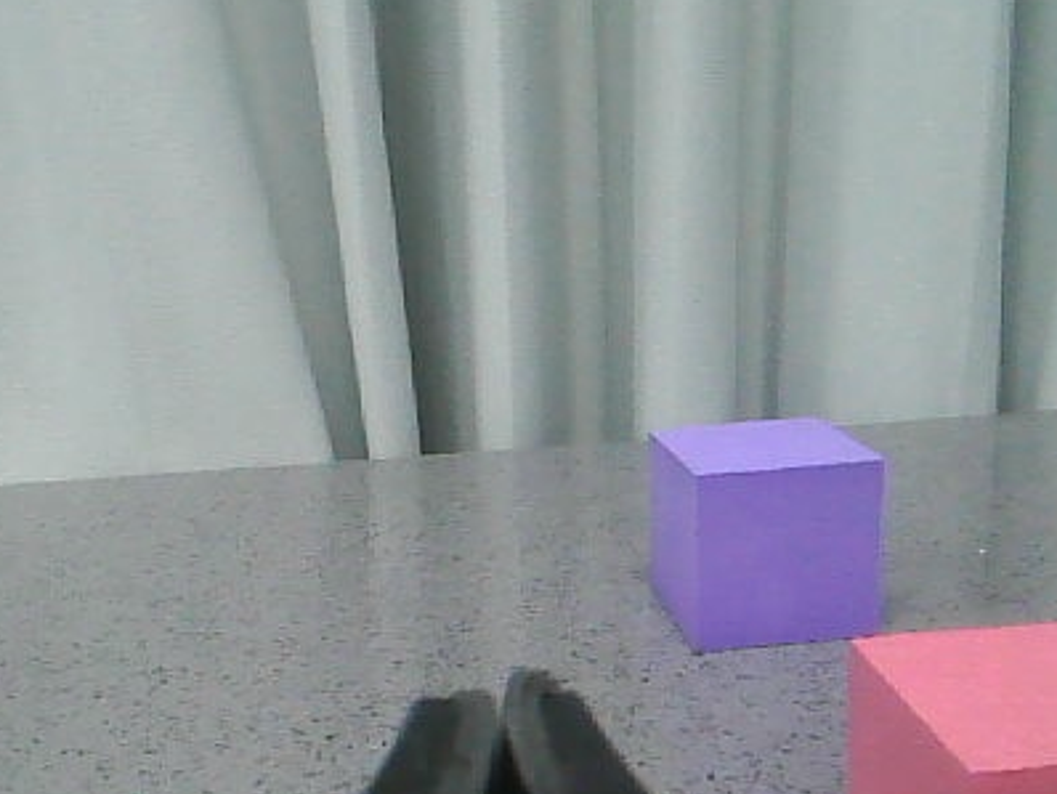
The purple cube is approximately 3 inches in width.
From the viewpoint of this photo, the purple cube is 16 inches away.
